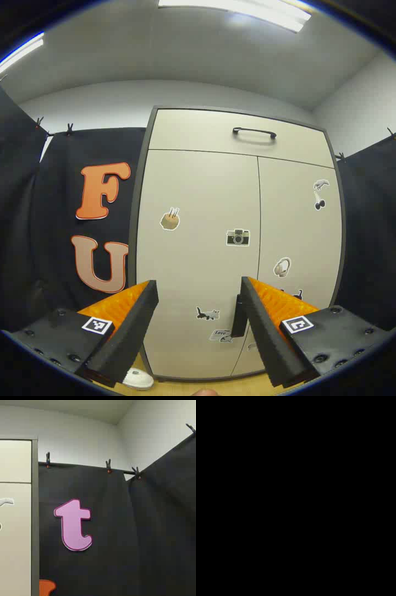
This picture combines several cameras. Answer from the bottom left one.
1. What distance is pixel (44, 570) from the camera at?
88.2 cm or so.
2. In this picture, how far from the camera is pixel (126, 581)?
Estimated at 94.1 cm.
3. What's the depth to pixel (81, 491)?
121.8 cm, roughly.
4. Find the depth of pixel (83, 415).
About 233.7 cm.
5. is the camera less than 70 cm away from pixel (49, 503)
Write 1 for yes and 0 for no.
0
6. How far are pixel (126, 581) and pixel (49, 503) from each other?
Just about 65.2 cm.
